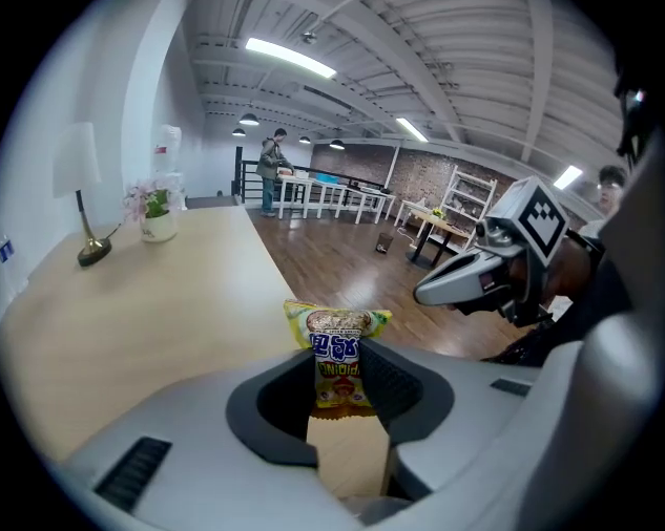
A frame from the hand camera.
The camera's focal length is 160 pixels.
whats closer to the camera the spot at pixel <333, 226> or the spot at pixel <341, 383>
the spot at pixel <341, 383>

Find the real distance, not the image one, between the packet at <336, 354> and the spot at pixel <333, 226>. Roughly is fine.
3.1 m

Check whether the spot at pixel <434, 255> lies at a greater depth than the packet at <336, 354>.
yes

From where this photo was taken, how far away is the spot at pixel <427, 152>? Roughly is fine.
3.6 m

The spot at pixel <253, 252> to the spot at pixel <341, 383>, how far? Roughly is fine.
0.4 m

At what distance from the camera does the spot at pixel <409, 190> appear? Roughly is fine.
4.5 m

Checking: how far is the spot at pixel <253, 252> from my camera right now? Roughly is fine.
0.4 m

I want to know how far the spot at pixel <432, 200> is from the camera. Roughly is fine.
4.0 m

